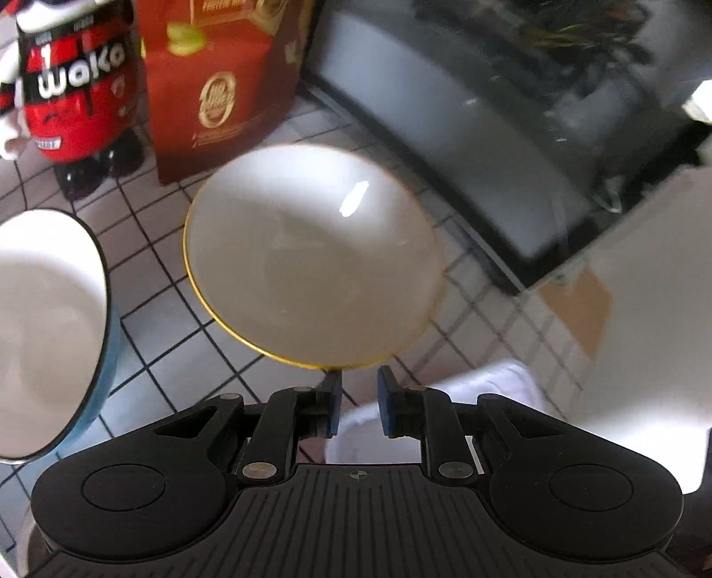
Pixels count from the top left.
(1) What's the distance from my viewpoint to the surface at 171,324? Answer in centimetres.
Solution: roughly 18.9 centimetres
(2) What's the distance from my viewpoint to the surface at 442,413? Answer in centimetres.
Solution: roughly 8.7 centimetres
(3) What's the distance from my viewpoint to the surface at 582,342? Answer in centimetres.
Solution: roughly 32.0 centimetres
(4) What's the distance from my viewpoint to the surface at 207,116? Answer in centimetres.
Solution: roughly 20.2 centimetres
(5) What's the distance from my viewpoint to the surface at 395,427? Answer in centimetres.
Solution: roughly 10.2 centimetres
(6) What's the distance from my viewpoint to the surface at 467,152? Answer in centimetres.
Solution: roughly 25.9 centimetres
